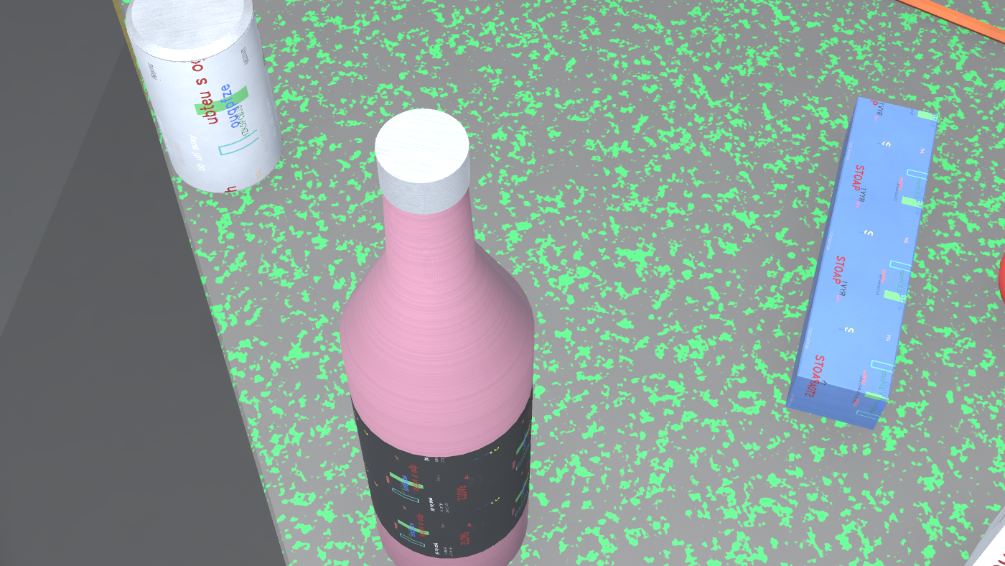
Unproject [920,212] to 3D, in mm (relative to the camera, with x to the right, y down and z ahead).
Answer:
(228, -39, 746)

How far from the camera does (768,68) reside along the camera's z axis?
848 mm

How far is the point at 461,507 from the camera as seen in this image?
58.7 centimetres

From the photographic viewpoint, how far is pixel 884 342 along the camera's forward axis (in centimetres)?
70.2

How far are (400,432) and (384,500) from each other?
0.286ft

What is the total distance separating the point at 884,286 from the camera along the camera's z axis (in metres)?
0.72

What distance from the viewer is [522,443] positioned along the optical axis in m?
0.58

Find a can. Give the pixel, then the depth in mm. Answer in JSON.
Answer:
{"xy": [208, 89], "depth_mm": 717}

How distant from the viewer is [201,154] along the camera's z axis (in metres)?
0.76

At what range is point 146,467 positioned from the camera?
62.61 inches

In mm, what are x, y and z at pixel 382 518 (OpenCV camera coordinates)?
(-55, 109, 635)

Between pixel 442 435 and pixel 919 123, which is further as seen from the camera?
pixel 919 123

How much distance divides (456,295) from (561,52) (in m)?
0.40

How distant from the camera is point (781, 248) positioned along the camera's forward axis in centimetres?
77.7

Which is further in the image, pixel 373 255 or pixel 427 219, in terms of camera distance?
pixel 373 255

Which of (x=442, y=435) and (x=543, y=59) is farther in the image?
(x=543, y=59)

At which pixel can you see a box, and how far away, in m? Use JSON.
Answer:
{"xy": [864, 266], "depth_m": 0.727}

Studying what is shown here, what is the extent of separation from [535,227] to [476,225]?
0.112 feet

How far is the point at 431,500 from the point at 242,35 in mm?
274
